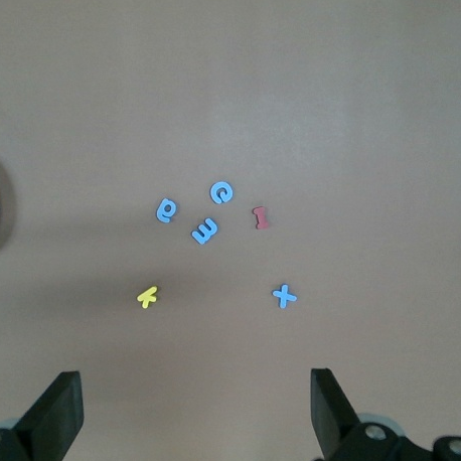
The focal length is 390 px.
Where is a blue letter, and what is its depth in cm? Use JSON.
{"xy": [207, 232], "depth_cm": 57.9}
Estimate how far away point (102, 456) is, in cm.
63.8
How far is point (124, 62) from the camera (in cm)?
54.3
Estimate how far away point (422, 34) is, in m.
0.550
